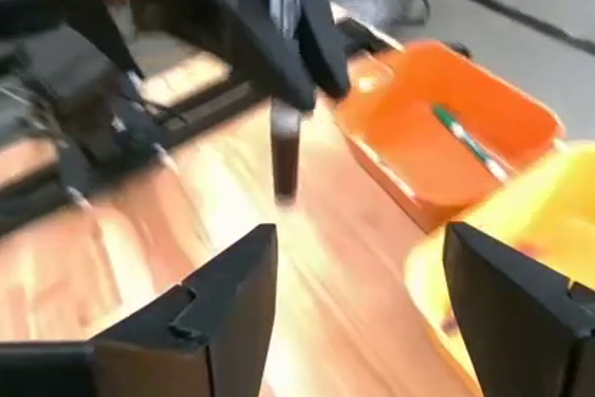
Measured left/right from the fingertips, the yellow bin at 592,212 sits 9 in right.
